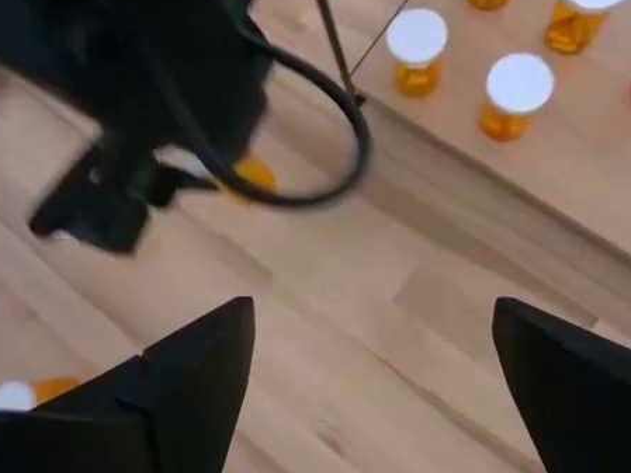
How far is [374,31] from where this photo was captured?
0.468 metres

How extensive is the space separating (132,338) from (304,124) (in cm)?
28.1

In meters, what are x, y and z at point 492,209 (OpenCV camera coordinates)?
(0.164, -0.025, 0.410)

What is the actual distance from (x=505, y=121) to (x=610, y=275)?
0.168 metres

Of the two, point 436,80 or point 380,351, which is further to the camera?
point 380,351

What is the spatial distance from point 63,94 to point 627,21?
431 mm

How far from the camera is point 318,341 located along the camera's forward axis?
0.425 m

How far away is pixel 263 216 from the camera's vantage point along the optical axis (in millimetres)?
460

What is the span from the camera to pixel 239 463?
42.2 cm

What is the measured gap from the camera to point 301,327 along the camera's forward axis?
432mm

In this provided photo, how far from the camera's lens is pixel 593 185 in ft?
1.154

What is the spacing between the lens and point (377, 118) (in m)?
0.450

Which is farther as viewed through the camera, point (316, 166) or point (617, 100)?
point (316, 166)

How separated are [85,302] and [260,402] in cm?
22.0

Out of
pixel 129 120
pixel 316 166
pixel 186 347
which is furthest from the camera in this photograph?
pixel 316 166

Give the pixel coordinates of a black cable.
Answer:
(363, 145)

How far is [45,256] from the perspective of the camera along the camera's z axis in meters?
0.512

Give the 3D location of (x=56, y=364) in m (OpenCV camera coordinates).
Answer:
(-0.270, 0.134, 0.486)
